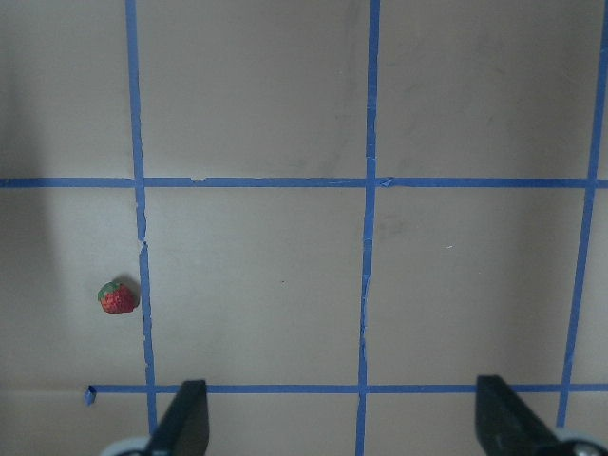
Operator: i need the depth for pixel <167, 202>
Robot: About 46.9cm.
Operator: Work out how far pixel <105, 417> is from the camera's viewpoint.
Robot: About 51.0cm.
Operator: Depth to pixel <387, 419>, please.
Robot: About 51.5cm.
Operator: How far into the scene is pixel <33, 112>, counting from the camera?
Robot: About 45.1cm.
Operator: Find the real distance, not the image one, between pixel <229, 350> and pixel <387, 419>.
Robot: About 20.1cm.
